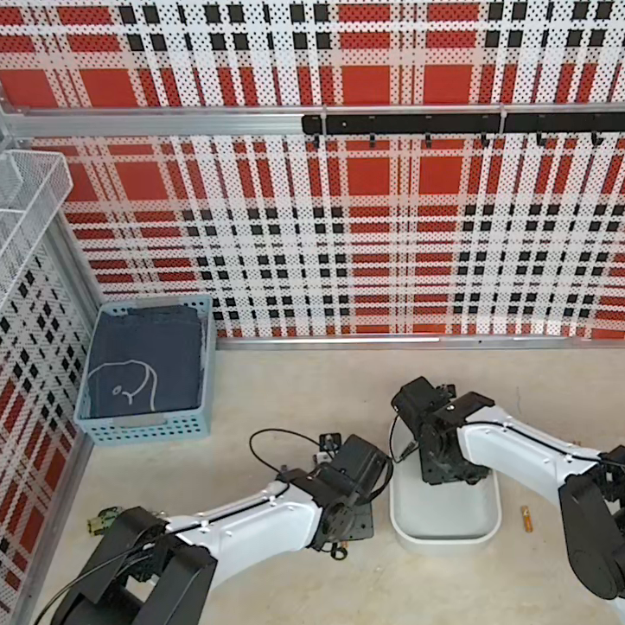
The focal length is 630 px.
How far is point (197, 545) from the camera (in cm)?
51.0
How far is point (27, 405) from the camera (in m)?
1.005
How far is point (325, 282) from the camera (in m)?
1.196
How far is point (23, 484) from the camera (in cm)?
99.3
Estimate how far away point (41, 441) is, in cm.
103.9
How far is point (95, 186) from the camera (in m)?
1.019
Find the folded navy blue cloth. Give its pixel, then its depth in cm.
(144, 360), 109.8 cm
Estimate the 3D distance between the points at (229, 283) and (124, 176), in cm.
26.0
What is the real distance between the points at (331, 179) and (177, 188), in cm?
24.9
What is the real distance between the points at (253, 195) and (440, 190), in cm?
30.7
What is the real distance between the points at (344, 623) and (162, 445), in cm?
44.2
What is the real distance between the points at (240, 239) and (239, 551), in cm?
70.6
